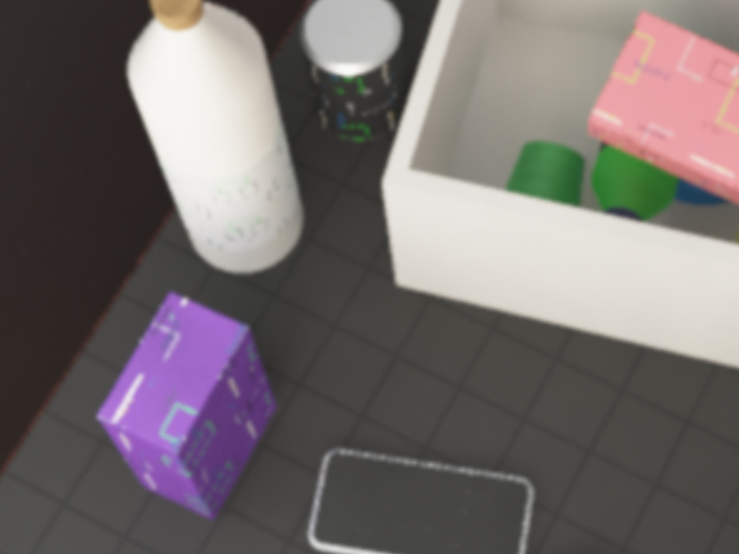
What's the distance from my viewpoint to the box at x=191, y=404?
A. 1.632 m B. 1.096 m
B. 1.096 m

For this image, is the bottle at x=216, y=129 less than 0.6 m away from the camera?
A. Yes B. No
B. No

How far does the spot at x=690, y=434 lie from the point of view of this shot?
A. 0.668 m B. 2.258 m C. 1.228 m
C. 1.228 m

